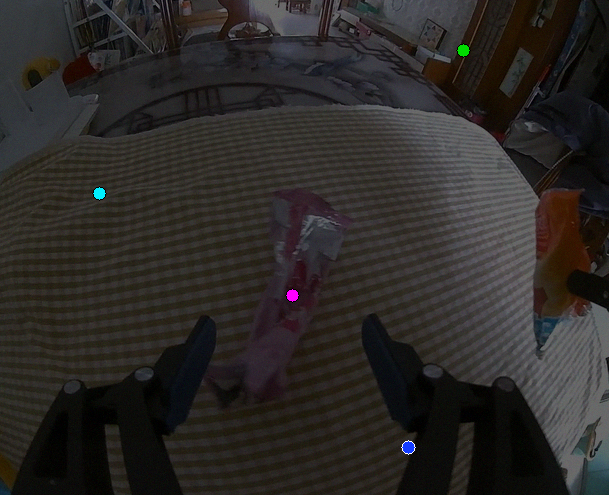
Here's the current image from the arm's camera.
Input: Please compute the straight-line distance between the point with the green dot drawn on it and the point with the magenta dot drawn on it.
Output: 284.6 cm
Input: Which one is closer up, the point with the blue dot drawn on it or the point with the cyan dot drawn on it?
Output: The point with the blue dot drawn on it is nearer.
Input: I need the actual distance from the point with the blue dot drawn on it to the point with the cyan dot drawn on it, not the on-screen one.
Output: About 33.8 cm apart.
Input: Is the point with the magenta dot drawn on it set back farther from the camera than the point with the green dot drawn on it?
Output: No.
